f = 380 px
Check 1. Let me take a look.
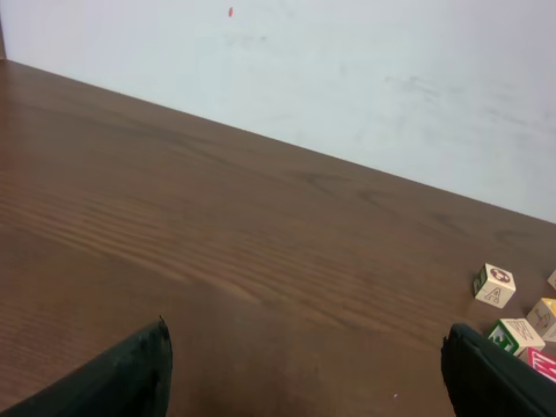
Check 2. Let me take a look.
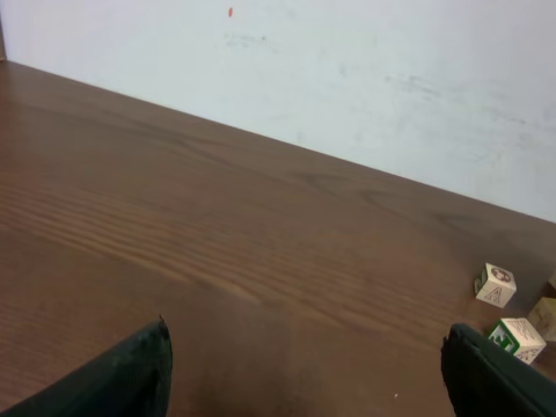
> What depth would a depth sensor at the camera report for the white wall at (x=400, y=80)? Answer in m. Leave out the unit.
0.527
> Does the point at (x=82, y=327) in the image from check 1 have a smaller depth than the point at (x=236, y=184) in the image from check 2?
yes
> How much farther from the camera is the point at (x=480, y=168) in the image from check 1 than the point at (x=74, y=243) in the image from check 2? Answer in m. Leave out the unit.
0.227
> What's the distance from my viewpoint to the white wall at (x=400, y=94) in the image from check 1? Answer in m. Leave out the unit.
0.535
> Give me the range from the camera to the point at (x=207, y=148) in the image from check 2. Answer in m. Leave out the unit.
0.531
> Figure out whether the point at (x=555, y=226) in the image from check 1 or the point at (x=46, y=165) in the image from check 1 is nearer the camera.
point at (x=46, y=165) in the image from check 1
